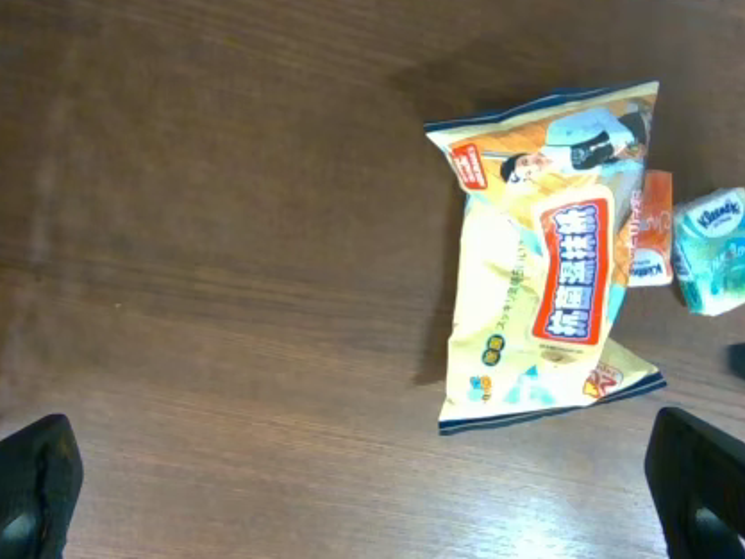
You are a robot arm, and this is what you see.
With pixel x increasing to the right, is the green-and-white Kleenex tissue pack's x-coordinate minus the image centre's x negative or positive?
Positive.
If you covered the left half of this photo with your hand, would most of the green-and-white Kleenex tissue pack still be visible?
Yes.
